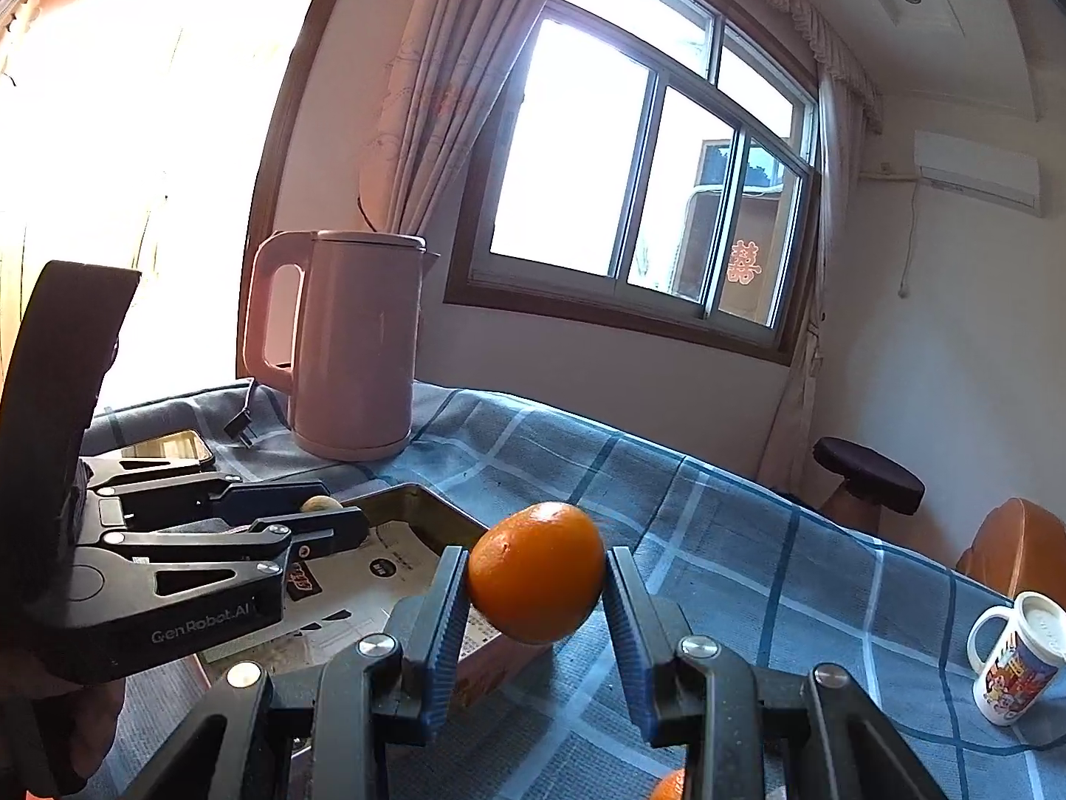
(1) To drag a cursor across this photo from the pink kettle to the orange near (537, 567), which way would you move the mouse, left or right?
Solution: right
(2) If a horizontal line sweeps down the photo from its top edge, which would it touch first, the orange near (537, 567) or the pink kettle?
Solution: the pink kettle
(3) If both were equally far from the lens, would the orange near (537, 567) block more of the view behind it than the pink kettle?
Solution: no
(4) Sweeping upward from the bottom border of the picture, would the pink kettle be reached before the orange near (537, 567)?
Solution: no
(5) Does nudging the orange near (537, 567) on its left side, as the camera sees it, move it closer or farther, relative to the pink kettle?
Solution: farther
